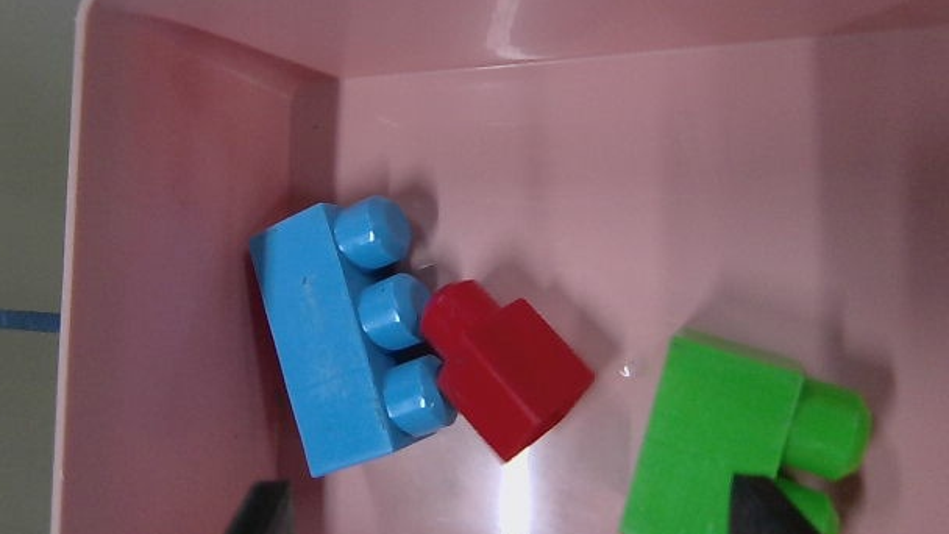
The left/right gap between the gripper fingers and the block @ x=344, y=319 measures 53 millimeters left.
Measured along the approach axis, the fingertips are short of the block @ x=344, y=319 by 108 millimeters.
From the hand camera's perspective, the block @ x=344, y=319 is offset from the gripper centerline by 16 millimeters up.
